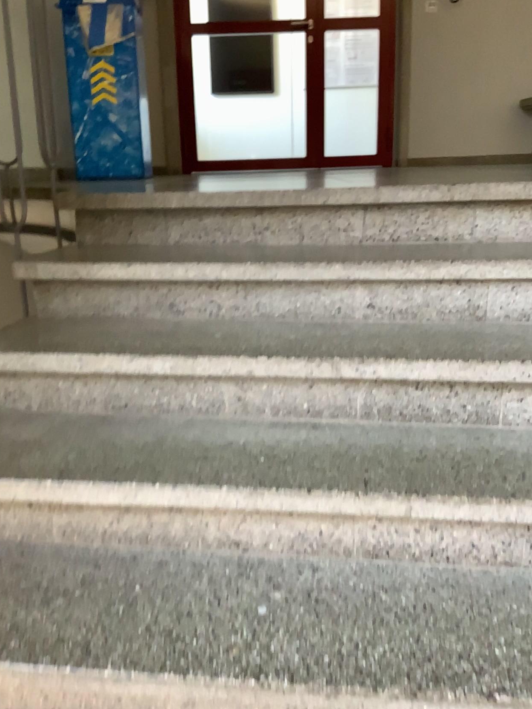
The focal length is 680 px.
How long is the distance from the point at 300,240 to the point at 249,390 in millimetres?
520

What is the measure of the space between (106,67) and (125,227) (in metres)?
1.80

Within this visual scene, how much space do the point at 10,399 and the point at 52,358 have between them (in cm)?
19

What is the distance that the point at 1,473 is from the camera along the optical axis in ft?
4.57

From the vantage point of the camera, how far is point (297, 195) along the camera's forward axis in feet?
6.77

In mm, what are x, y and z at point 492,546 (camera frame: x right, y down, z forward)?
(422, 358, 1289)

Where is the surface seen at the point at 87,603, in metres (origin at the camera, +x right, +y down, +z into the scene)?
(-0.32, 0.45, 1.22)

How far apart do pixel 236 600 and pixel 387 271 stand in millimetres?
905

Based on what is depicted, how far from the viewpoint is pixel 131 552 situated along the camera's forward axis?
53.7 inches

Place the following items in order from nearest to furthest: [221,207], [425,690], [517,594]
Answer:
[425,690]
[517,594]
[221,207]

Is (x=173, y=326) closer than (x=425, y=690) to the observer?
No

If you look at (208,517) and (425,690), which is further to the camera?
(208,517)

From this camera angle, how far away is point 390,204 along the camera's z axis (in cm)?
198

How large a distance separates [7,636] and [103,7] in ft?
10.5

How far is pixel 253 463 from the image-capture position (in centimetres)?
139

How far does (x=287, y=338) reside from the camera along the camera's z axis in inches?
65.6

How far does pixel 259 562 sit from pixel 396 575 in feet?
0.85

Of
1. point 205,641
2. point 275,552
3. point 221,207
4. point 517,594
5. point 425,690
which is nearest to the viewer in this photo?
point 425,690

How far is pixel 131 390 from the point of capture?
1613mm

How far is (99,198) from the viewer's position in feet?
7.16

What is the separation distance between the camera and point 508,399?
1.50 meters

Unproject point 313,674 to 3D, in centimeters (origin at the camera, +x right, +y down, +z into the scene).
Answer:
(7, 49, 105)

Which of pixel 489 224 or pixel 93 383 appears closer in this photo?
pixel 93 383
